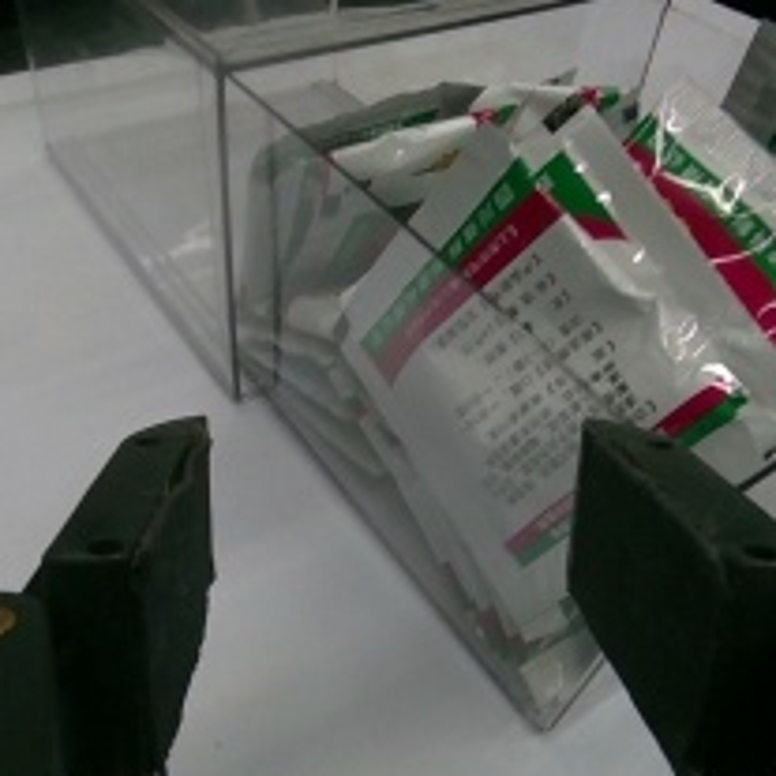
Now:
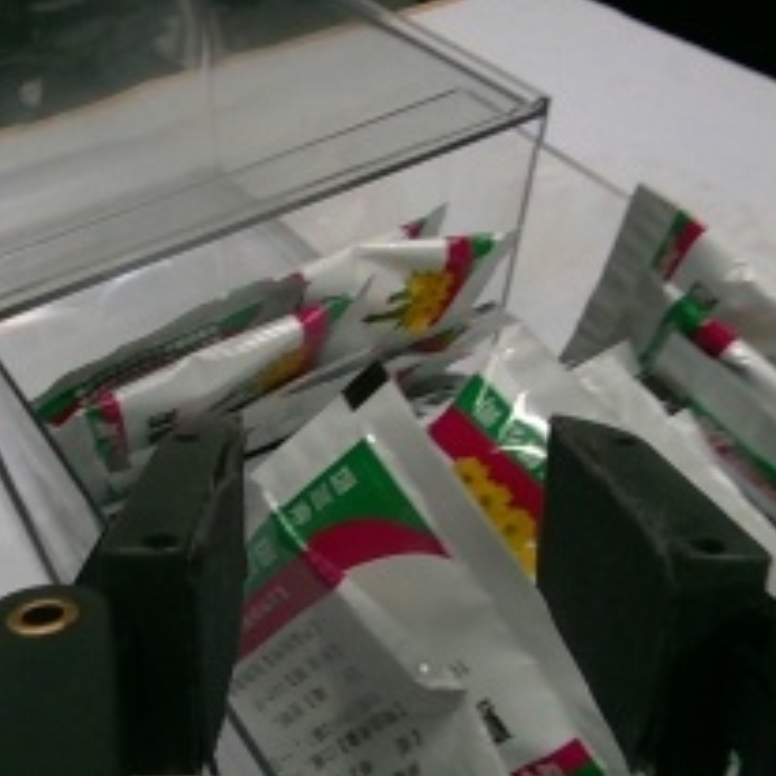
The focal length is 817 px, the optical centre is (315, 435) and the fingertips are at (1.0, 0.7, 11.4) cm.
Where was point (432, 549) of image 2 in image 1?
[614, 234]
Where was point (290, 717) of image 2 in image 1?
[493, 356]
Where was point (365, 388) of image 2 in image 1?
[561, 115]
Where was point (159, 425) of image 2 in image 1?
[361, 186]
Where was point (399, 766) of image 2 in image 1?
[595, 368]
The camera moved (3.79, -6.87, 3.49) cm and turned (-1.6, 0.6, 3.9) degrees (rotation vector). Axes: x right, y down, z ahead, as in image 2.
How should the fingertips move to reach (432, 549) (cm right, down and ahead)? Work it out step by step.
Same point in image 1: (614, 234)
Lens distortion: small
Corrected for the turn = (614, 234) rotated by (1.6, -0.6, -3.9) degrees = (591, 191)
Disparity in y = 191 − 549 = -358 px
Pixels from centre = 191 − 435 = -244 px
Depth = (focal length × move down − pixels from centre × move ahead) / disparity = (817 × (-6.87) − (-244) × 3.49) / (-358) = (-5612.79 − (-851.56)) / (-358) = -4761.23 / (-358) = 13.3 cm
Right of the camera = (x − centre x) × depth / focal length = (432 − 315) × 13.3 / 817 = 1.9 cm
Down from the camera = (y − centre y) × depth / focal length = (549 − 435) × 13.3 / 817 = 1.9 cm
Offset = (right, down, depth) − fingertips = (1.9, 1.9, 13.3) − (1.0, 0.7, 11.4) = (0.9, 1.2, 1.9) cm
Between the fingers? no
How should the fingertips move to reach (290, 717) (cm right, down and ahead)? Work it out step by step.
Same point in image 1: (493, 356)
Lens distortion: small
Corrected for the turn = (493, 356) rotated by (1.6, -0.6, -3.9) degrees = (478, 321)
Disparity in y = 321 − 717 = -396 px
Pixels from centre = 321 − 435 = -114 px
Depth = (focal length × move down − pixels from centre × move ahead) / disparity = (817 × (-6.87) − (-114) × 3.49) / (-396) = (-5612.79 − (-397.86)) / (-396) = -5214.93 / (-396) = 13.2 cm
Right of the camera = (x − centre x) × depth / focal length = (290 − 315) × 13.2 / 817 = -0.4 cm
Down from the camera = (y − centre y) × depth / focal length = (717 − 435) × 13.2 / 817 = 4.6 cm
Offset = (right, down, depth) − fingertips = (-0.4, 4.6, 13.2) − (1.0, 0.7, 11.4) = (-1.4, 3.9, 1.8) cm
Between the fingers? no
